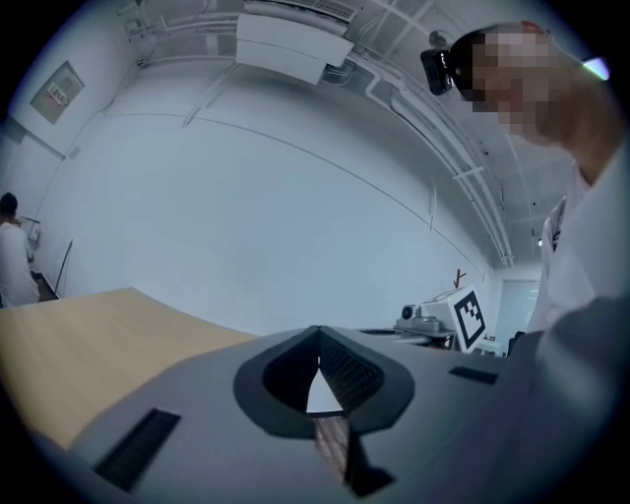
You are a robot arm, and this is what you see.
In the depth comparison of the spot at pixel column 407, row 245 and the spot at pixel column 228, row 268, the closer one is the spot at pixel column 228, row 268.
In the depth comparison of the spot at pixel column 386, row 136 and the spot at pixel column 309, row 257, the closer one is the spot at pixel column 309, row 257.
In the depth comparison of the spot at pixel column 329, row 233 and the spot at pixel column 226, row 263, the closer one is the spot at pixel column 226, row 263.
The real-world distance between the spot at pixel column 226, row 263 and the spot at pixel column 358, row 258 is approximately 86.2 cm.
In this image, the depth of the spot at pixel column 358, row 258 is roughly 103.5 cm.
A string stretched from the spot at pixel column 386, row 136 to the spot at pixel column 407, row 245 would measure 111.0 cm.
